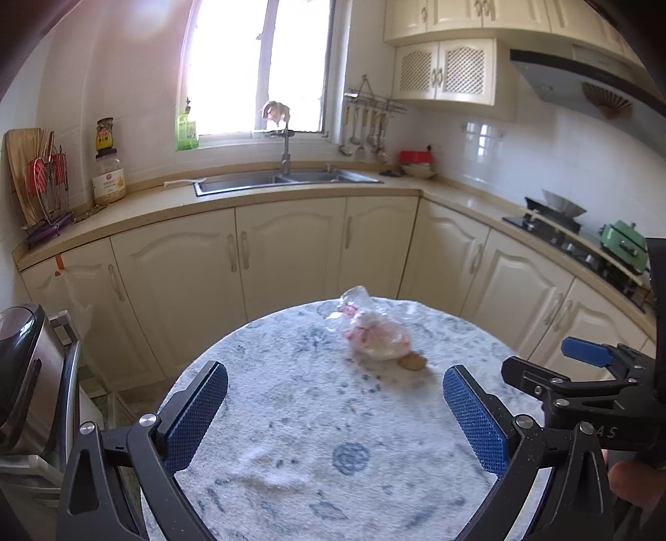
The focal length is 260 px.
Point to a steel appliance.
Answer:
(25, 375)

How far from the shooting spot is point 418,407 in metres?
0.292

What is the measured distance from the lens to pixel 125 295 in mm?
655

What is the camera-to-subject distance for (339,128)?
4.294ft

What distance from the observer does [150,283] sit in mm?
695

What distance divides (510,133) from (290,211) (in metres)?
1.337

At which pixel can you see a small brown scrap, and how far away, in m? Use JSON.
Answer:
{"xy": [411, 361], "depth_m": 0.349}

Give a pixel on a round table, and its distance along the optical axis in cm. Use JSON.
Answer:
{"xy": [316, 420], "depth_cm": 27.1}

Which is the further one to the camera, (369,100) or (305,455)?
(369,100)

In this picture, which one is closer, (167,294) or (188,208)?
(188,208)

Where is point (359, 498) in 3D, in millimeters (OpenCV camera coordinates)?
(24, 199, 196)

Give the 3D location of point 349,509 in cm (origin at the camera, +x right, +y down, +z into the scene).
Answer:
(1.4, 20.5, 18.6)

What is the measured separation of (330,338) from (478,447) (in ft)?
1.043

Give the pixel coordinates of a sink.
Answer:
(283, 179)

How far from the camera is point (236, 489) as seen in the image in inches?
7.45

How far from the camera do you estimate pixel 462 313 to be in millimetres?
1111

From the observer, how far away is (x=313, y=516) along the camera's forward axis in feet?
0.580

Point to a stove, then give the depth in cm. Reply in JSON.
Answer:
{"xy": [551, 231], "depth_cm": 79.3}

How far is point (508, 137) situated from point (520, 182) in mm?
284

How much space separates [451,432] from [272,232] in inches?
30.74

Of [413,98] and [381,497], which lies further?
[413,98]

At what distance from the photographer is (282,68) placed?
40.92 inches

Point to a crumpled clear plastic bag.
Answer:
[371,333]
